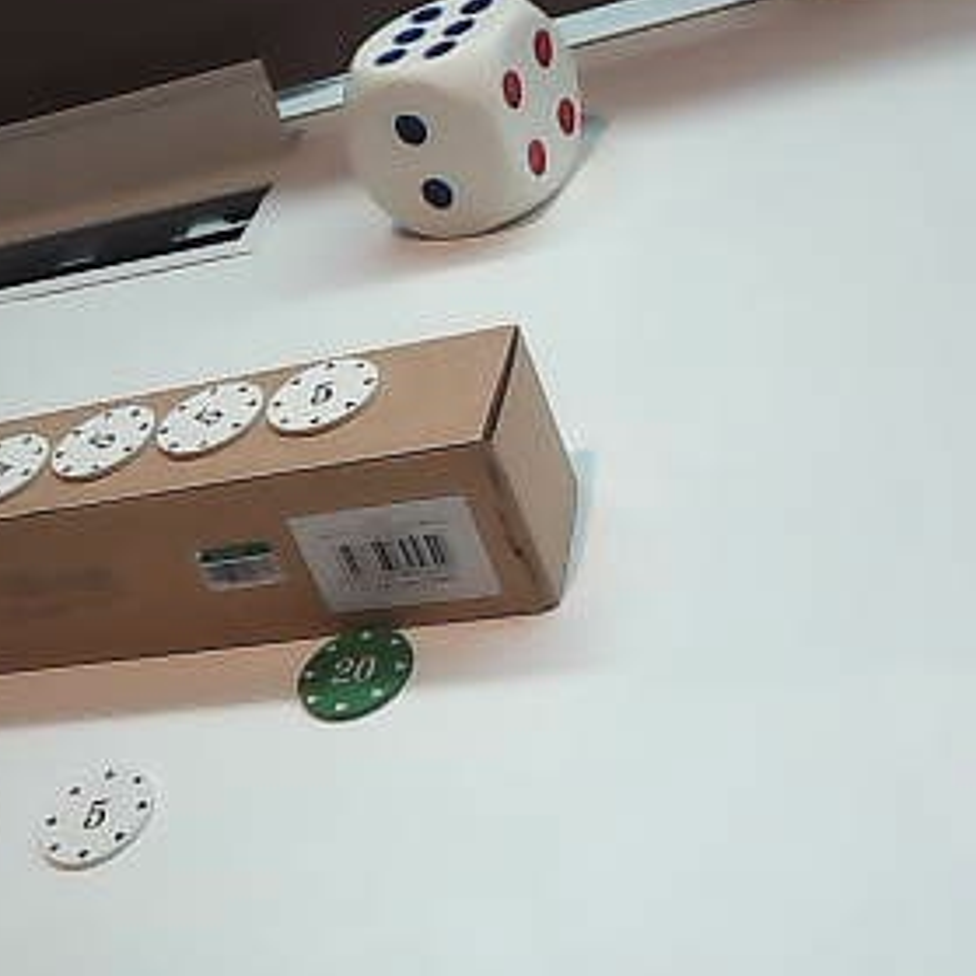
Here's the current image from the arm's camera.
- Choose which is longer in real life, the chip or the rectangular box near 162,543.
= rectangular box
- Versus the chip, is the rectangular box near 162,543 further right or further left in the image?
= left
